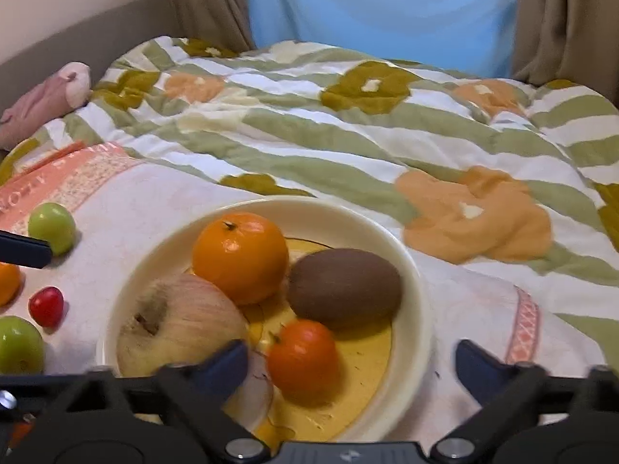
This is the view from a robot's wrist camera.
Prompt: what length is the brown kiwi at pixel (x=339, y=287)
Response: 64mm

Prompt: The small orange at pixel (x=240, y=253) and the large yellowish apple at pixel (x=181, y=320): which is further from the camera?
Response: the small orange

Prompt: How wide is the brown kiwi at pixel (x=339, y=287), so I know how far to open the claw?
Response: 45mm

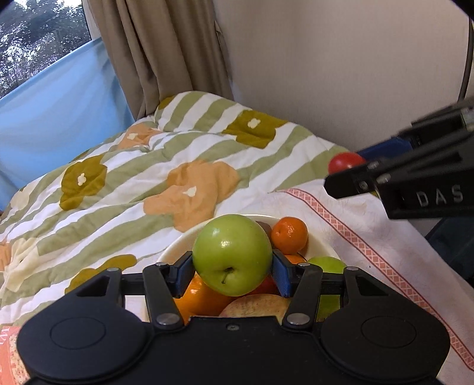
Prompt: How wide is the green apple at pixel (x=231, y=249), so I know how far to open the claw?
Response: 48mm

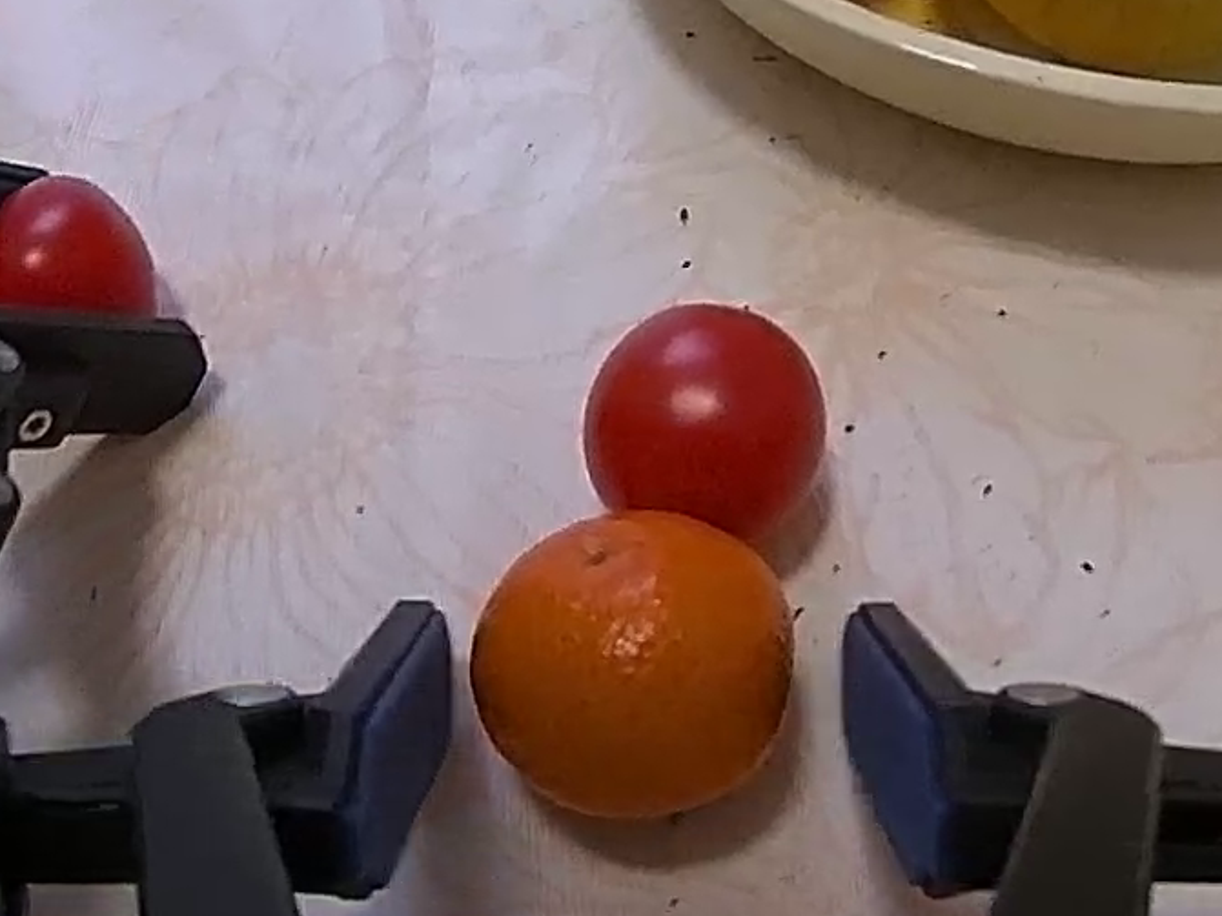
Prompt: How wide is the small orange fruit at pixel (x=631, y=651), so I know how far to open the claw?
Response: 32mm

